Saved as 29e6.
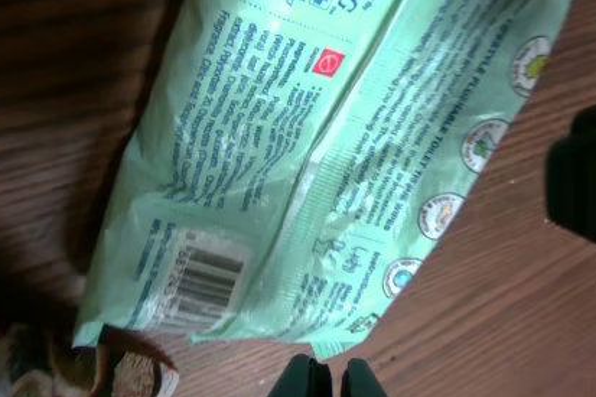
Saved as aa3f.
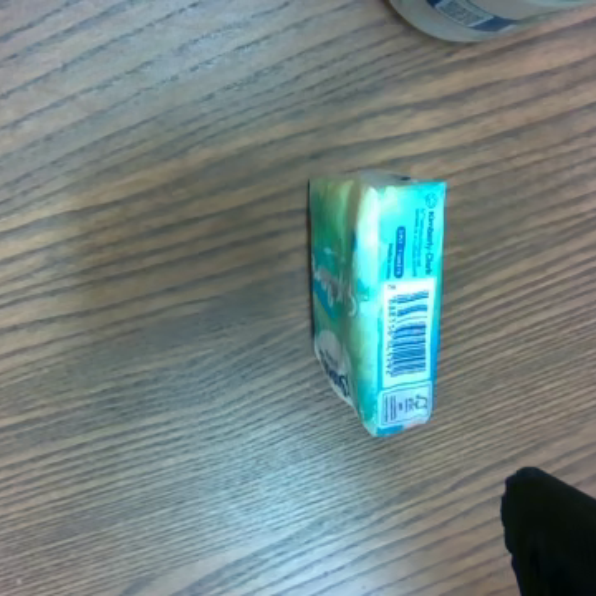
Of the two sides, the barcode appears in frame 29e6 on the left.
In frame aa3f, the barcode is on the right.
